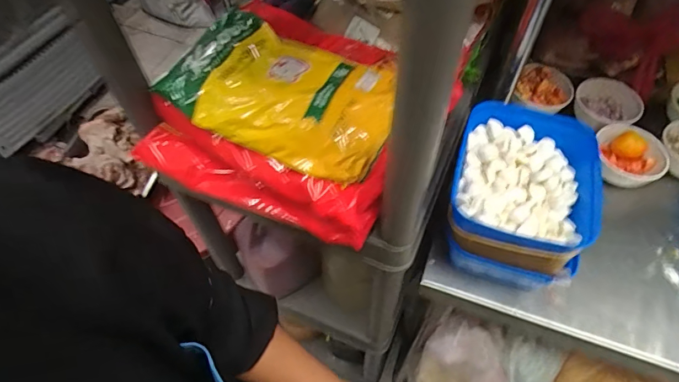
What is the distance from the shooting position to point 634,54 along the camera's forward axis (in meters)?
0.706

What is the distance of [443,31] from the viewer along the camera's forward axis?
269 millimetres

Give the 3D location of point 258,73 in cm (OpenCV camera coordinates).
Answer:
(-8.7, -12.6, 45.5)

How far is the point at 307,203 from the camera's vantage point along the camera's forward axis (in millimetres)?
455

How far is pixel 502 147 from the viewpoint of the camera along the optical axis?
0.559 m

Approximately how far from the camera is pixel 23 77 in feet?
4.981

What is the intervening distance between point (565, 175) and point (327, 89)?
1.083 feet

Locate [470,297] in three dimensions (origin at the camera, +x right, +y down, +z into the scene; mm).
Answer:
(178, 145, 565)

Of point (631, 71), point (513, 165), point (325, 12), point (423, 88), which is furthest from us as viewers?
point (631, 71)

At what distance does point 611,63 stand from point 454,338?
1.832ft

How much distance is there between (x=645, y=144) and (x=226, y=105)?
0.634 m

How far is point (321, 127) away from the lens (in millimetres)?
428

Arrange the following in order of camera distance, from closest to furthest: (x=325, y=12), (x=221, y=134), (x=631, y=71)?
(x=221, y=134), (x=325, y=12), (x=631, y=71)

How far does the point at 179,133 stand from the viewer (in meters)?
0.532

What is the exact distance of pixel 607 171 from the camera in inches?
25.59

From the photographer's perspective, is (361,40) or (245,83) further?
(361,40)

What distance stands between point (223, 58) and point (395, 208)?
249mm

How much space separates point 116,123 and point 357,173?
0.813 metres

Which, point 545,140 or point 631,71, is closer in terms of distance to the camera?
point 545,140

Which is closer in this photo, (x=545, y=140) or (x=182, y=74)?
(x=182, y=74)

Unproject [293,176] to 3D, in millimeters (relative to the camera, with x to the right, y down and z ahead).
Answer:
(-49, -15, 449)

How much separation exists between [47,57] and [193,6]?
2.515 feet

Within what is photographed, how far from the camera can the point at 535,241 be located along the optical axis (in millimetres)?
462
